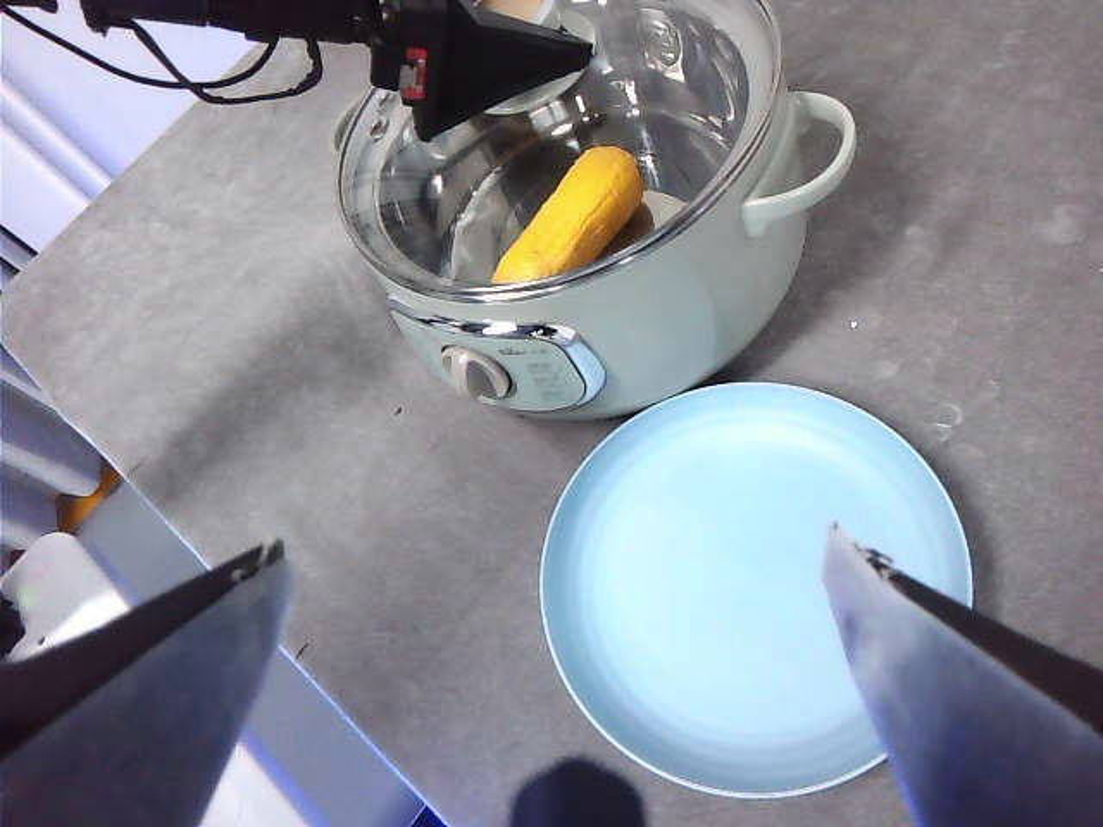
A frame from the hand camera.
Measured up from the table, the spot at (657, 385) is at 4.2 cm.
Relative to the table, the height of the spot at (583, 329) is 10.3 cm.
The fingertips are 26.6 cm off the table.
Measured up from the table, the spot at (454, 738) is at 0.0 cm.
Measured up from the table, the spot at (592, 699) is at 1.7 cm.
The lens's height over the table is 38.8 cm.
